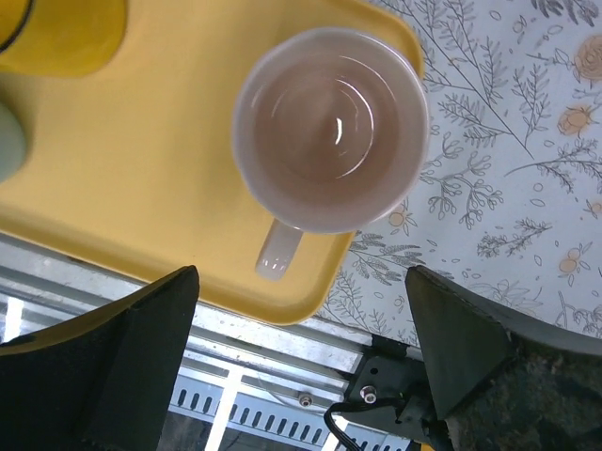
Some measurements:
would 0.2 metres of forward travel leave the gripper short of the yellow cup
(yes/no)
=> no
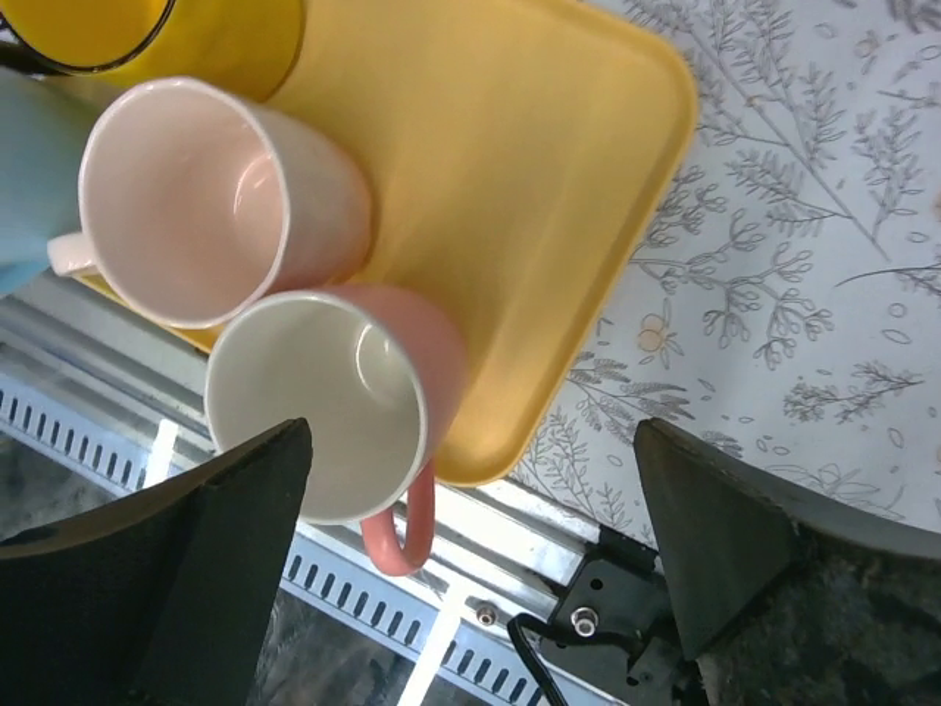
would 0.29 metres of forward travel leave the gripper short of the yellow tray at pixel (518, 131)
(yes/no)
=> no
